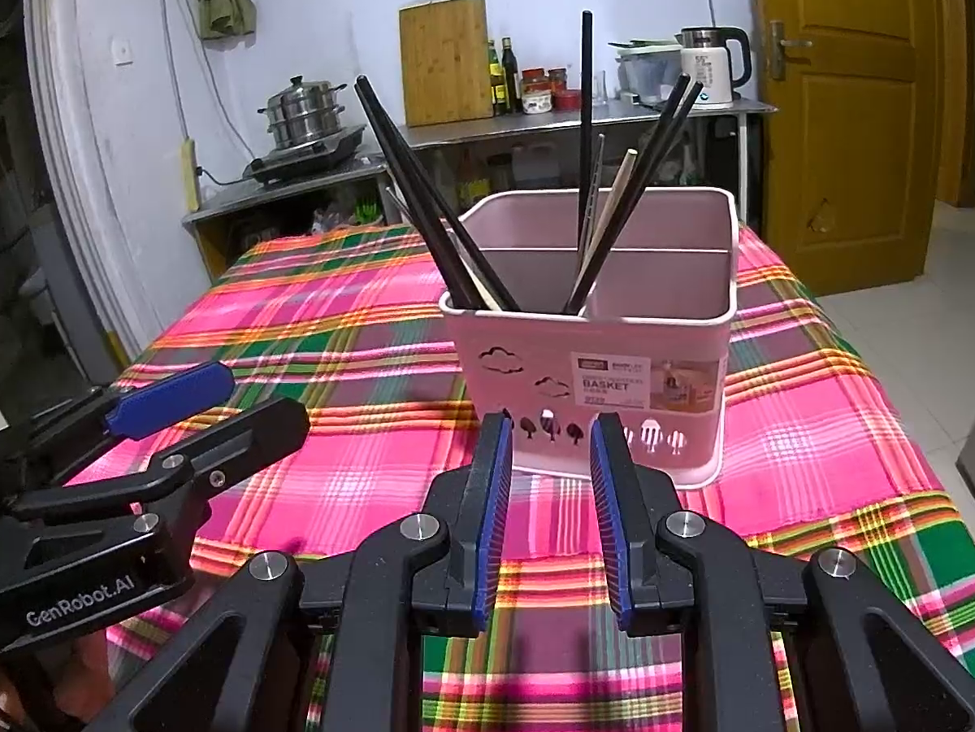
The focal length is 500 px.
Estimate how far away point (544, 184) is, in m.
1.659
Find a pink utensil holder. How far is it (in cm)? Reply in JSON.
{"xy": [642, 355], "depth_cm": 22.4}
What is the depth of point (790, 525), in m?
0.220
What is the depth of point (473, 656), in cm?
18.4
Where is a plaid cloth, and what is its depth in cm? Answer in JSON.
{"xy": [552, 711], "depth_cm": 15.7}
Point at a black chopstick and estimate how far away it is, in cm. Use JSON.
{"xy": [502, 292], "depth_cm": 27.0}
